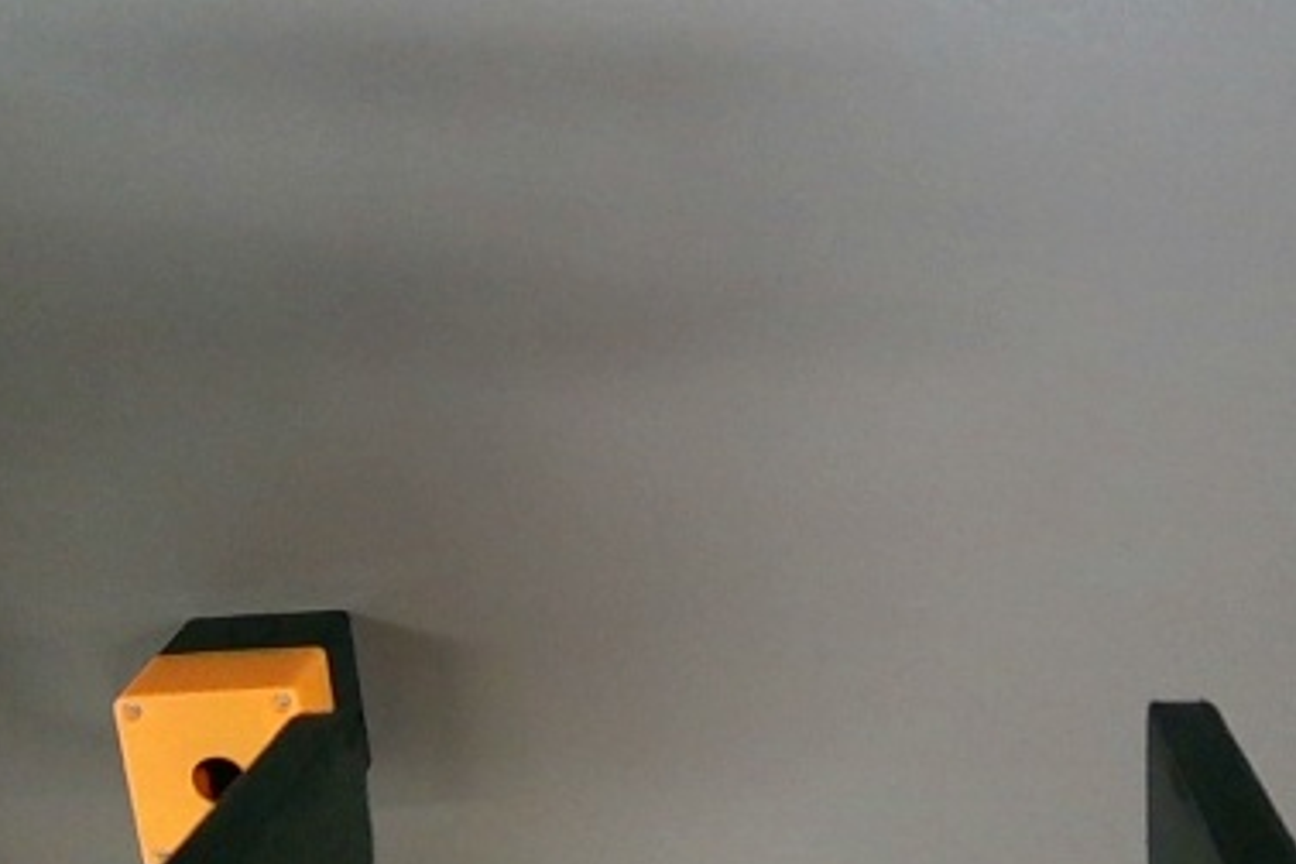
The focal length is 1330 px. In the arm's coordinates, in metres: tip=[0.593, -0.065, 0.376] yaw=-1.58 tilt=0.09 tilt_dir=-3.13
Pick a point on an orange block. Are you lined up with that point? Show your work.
Orange block: pixel (200, 714)
Where the gripper would land: (806, 200)
Error right in the picture: about -0.236 m
Error up in the picture: about -0.188 m
Picture right, in the arm's axes = (cos(yaw), sin(yaw)) = (cos(-1.58), sin(-1.58)) = (-0.009, -1.000)
Picture up, in the arm's axes = (-sin(yaw), cos(yaw)) = (1.000, -0.009)
Move = error right * picture right + error up * picture up = -0.236 * (-0.009, -1.000) + (-0.188) * (1.000, -0.009) = (-0.186, 0.238) m
Goal = tip + move = (0.593, -0.065) + (-0.186, 0.238) = (0.407, 0.173) m
Distance to move = sqrt((-0.186)^2 + 0.238^2) = 0.302 m
Lined up (within 0.02 m)? 0.302 >= 0.02, so no
